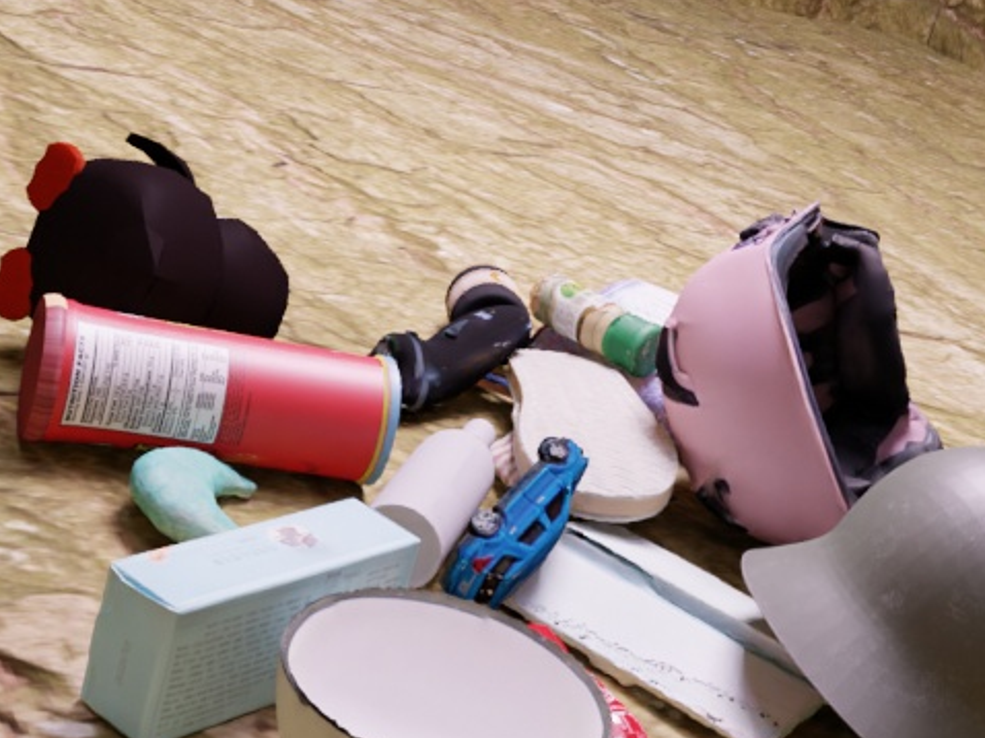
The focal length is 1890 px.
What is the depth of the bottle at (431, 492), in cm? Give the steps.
Edges: (504, 437), (410, 585)
Physical size across the view ~ 10.5 cm
Size in pixels = sqrt((504 - 410)**2 + (585 - 437)**2) = 175 px
Depth = focal length * physical size / size in pixels = 1890 * 10.5 / 175 = 113.4 cm
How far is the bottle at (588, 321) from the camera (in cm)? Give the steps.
Edges: (532, 293), (657, 356)
Physical size across the view ~ 10.2 cm
Size in pixels = sqrt((657 - 532)**2 + (356 - 293)**2) = 140 px
Depth = focal length * physical size / size in pixels = 1890 * 10.2 / 140 = 137.7 cm
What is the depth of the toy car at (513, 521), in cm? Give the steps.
Edges: (583, 451), (452, 595)
Physical size across the view ~ 11.1 cm
Size in pixels = sqrt((583 - 452)**2 + (595 - 451)**2) = 195 px
Depth = focal length * physical size / size in pixels = 1890 * 11.1 / 195 = 107.6 cm
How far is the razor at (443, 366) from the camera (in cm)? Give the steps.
Edges: (398, 376), (528, 318)
Physical size across the view ~ 9.9 cm
Size in pixels = sqrt((528 - 398)**2 + (376 - 318)**2) = 142 px
Depth = focal length * physical size / size in pixels = 1890 * 9.9 / 142 = 131.8 cm
